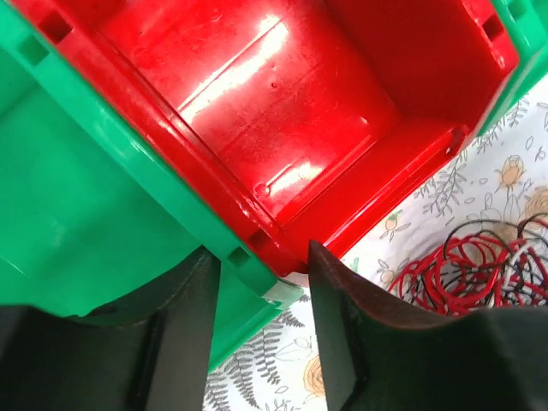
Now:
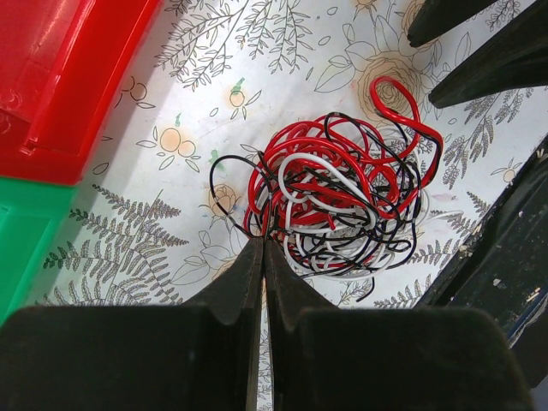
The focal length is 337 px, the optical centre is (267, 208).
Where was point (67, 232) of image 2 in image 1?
hidden
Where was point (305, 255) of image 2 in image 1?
hidden
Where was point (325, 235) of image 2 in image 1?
hidden
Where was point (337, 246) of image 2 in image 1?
hidden
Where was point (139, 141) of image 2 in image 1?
hidden
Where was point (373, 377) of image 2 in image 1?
on the gripper
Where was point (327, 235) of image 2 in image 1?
hidden
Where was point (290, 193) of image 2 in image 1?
hidden
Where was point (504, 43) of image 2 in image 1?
moved
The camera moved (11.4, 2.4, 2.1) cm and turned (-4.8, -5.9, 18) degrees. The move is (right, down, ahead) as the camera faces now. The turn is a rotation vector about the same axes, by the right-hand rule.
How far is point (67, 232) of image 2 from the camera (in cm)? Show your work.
In image 1: hidden, so can't triangulate
Depth ~ 18.9 cm
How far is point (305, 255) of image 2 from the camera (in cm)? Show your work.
In image 1: hidden, so can't triangulate
Depth ~ 19.7 cm
